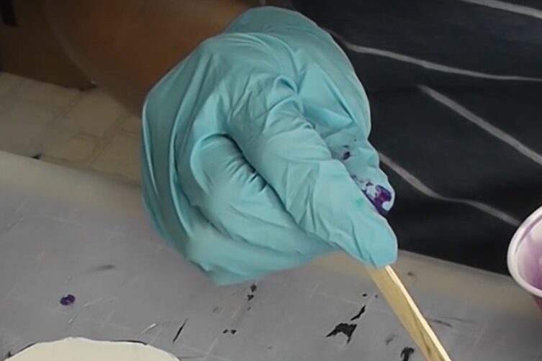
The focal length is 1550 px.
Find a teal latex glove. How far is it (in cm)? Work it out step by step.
Position in the image: (264, 152)
Edges: (226, 30), (299, 264)
Apparent span = √((299 - 226)² + (264 - 30)²) = 245 px
Real span ≈ 9.4 cm
Depth = focal length · real span / apparent span = 1550 · 9.4 / 245 = 59.5 cm
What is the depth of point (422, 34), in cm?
66.8
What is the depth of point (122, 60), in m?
0.78
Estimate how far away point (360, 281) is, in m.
0.66
